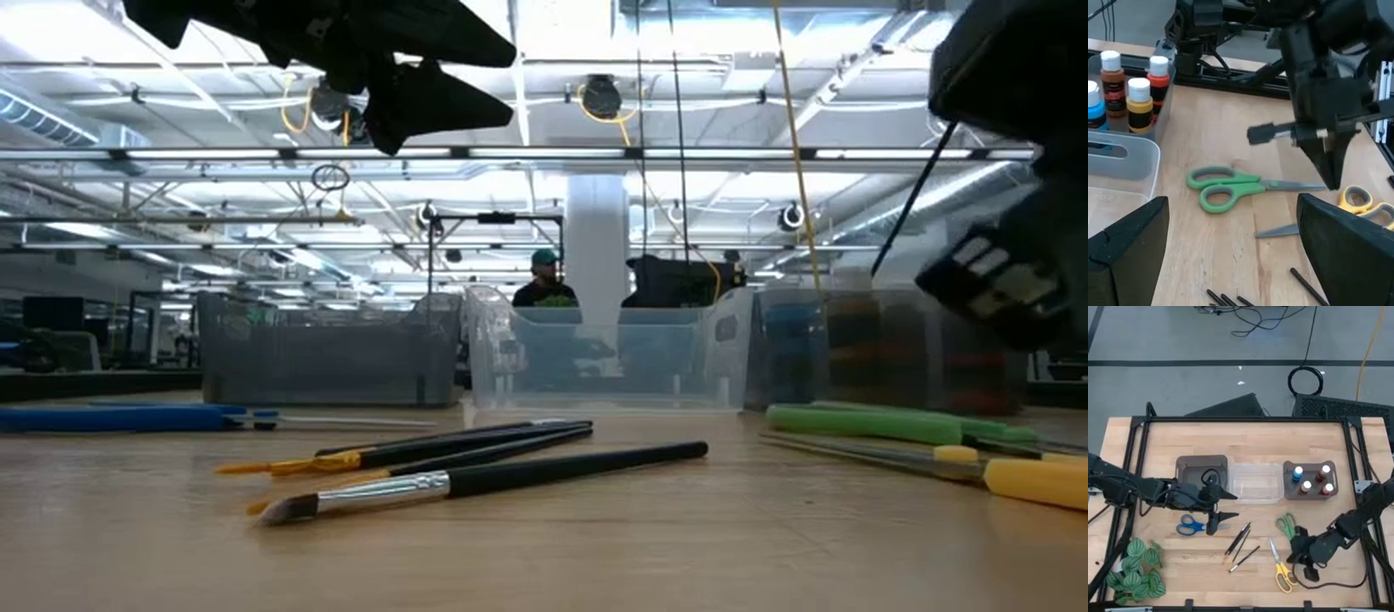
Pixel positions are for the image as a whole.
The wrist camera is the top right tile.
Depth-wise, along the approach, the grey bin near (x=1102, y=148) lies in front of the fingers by 8 in.
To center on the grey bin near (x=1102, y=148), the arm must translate left.
